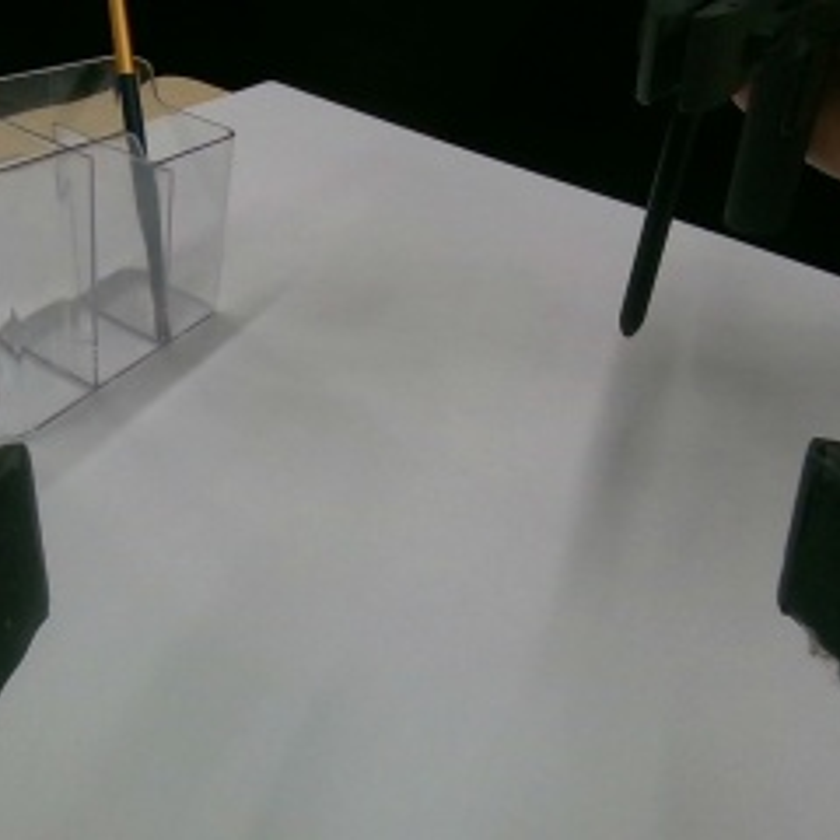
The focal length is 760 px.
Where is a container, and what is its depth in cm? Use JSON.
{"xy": [29, 264], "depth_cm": 24.0}
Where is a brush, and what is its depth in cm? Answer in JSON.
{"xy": [138, 173], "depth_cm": 26.4}
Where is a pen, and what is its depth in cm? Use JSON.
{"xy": [652, 239], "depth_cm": 22.7}
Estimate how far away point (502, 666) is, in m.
0.234
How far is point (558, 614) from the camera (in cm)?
25.4
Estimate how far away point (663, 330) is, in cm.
42.0
